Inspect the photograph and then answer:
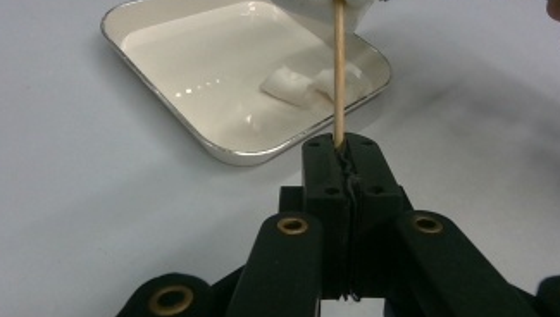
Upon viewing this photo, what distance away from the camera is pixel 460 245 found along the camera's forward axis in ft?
0.215

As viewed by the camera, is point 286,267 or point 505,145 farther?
point 505,145

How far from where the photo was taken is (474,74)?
0.991 feet

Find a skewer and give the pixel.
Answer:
(338, 76)

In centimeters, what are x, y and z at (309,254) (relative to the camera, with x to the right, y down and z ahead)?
(0.5, 1.6, 6.5)

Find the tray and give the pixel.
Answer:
(168, 90)

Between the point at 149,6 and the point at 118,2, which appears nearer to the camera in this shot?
the point at 149,6

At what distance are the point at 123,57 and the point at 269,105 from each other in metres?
0.089

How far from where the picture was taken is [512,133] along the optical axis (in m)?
0.262

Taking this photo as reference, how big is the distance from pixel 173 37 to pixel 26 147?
11.7 centimetres

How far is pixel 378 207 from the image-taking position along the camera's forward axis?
77 millimetres

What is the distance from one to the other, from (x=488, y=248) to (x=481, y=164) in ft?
0.206

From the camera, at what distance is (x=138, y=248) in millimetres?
169

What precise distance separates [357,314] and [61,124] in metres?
0.178

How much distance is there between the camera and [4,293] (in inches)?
5.90

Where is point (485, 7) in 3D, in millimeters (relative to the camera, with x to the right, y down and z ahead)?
(222, -163, 387)

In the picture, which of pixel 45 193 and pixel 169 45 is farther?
pixel 169 45

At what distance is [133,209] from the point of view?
0.180 m

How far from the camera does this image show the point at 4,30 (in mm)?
243
